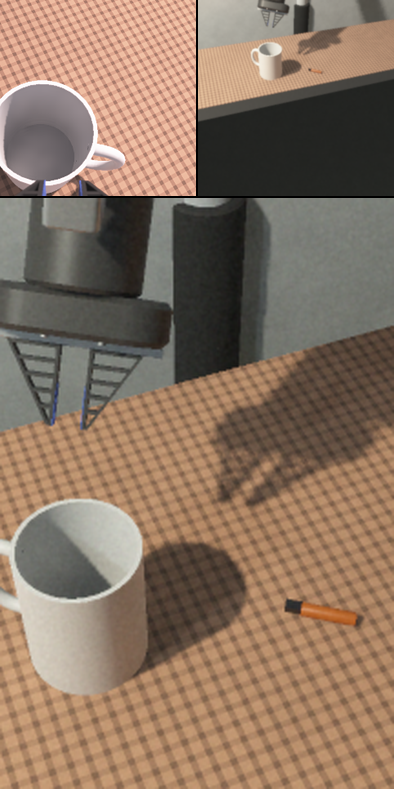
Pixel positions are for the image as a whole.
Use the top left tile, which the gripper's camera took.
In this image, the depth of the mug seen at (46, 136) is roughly 0.30m.
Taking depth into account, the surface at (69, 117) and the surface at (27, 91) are 0.06m apart.
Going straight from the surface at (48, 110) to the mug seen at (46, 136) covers 0.05m.
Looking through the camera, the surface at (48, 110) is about 0.27m away.
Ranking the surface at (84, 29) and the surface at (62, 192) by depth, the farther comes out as the surface at (84, 29).
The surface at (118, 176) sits 0.31m from the camera.
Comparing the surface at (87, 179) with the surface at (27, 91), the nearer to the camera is the surface at (27, 91).
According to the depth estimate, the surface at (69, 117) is 0.26m from the camera.
